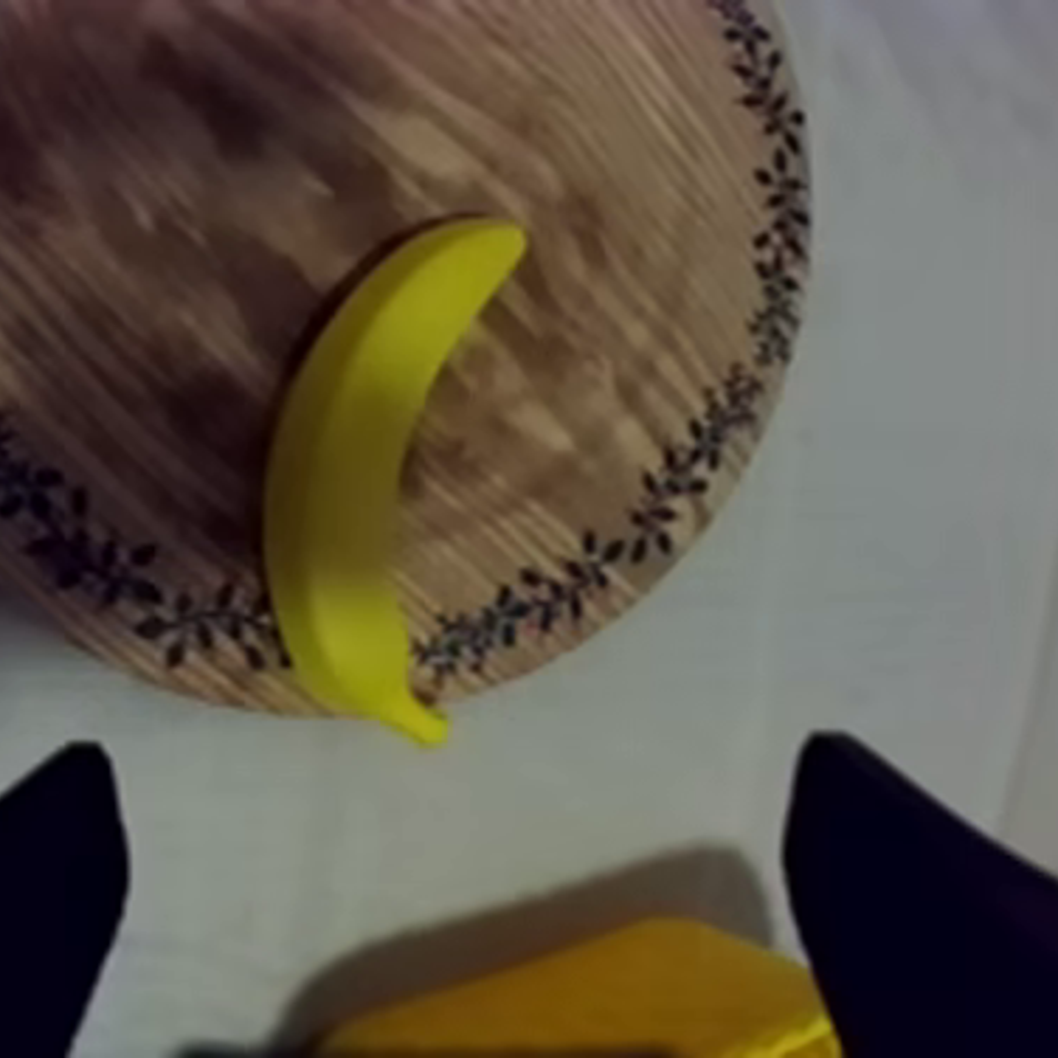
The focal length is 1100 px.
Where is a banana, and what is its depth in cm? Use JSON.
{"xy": [355, 479], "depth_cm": 26.5}
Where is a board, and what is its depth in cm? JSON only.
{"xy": [88, 254], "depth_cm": 25.5}
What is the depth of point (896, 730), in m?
0.441
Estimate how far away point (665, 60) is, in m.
0.322
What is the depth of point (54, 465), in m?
0.255
